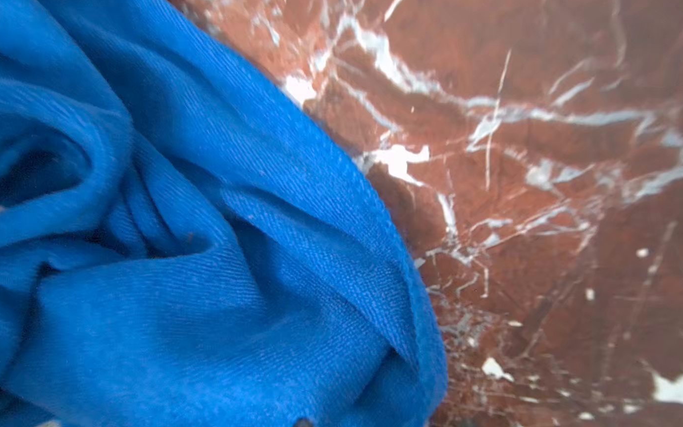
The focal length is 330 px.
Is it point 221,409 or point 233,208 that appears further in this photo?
point 233,208

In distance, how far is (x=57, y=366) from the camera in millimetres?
120

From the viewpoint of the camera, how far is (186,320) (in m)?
0.110

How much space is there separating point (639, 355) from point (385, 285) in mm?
78

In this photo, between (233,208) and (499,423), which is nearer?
(499,423)

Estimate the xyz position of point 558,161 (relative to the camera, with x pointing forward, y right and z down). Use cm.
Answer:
(10.1, 7.0, -1.5)

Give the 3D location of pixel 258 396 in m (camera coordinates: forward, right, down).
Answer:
(0.099, -0.024, 0.051)

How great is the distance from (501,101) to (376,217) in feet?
0.183

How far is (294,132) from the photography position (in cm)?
13.2

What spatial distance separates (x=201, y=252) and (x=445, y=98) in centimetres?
9.7

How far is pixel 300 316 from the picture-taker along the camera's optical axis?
0.114 meters

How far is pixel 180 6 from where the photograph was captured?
0.165m

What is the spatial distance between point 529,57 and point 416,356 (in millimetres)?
98

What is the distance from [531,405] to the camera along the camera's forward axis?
0.308 ft

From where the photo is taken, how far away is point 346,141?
5.04 inches

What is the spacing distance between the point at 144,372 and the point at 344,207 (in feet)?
0.253

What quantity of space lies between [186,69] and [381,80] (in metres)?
0.083

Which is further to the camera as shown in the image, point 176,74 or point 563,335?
point 176,74

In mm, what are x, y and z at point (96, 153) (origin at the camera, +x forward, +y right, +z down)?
(117, -76, -17)

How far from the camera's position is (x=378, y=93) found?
0.126 meters

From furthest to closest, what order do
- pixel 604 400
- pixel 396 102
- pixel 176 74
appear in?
pixel 176 74, pixel 396 102, pixel 604 400

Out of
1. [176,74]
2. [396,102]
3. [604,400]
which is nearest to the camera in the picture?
[604,400]

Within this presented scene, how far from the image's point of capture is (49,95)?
0.113m
